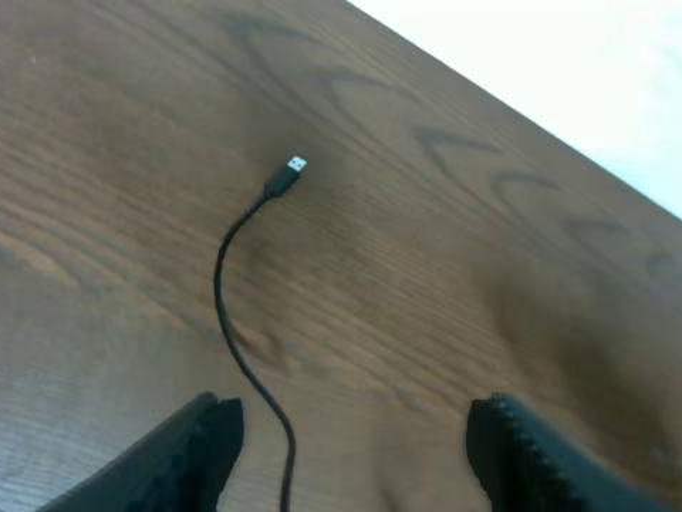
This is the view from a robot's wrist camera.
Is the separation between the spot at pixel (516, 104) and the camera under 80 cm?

yes

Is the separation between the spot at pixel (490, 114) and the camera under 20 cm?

no

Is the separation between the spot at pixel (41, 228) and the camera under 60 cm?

yes

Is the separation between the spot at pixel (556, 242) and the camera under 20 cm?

no

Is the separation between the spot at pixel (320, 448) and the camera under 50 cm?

yes

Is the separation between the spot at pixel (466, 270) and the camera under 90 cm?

yes

